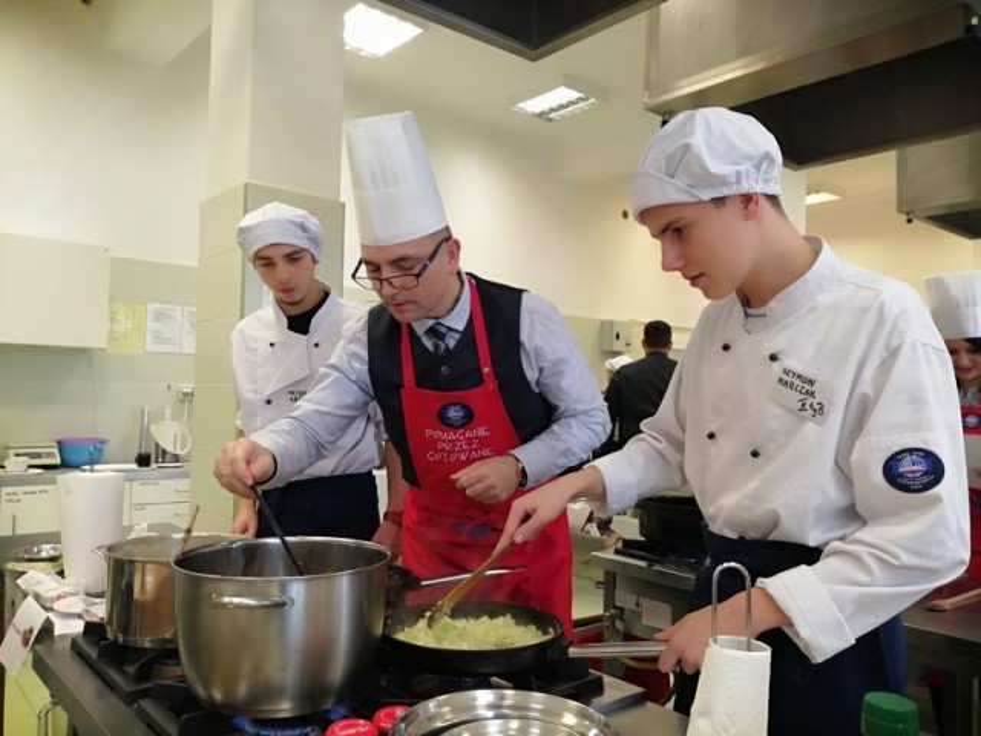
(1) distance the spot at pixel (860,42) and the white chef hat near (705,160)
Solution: 60 centimetres
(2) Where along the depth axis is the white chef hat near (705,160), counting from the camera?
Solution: 185 centimetres
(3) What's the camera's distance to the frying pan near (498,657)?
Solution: 173 centimetres
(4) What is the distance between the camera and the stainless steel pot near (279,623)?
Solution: 158 centimetres
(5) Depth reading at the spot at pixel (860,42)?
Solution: 220 centimetres
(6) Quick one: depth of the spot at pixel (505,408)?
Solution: 250 centimetres
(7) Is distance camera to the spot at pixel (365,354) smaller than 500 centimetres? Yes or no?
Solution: Yes
